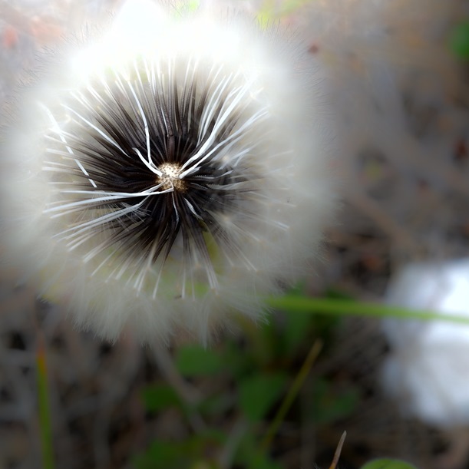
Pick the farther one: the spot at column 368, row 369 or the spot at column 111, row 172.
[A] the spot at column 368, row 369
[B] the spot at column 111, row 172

A

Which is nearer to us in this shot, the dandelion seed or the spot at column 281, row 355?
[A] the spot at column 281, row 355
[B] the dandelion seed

B

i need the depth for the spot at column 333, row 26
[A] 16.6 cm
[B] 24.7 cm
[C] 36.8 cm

A

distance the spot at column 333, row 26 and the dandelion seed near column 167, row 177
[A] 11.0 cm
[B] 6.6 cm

B

